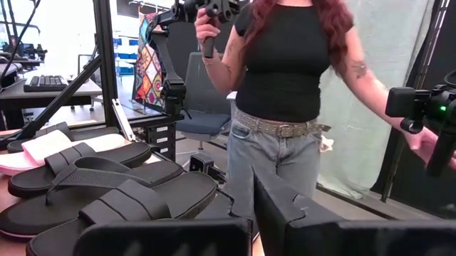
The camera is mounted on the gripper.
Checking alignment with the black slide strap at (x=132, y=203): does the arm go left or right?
left

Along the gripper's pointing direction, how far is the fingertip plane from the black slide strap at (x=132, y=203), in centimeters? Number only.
13.0

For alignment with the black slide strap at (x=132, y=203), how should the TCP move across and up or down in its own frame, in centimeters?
12.7 to the left, then 11.9 down

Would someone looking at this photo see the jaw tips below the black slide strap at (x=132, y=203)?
no

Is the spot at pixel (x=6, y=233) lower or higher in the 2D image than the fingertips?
lower

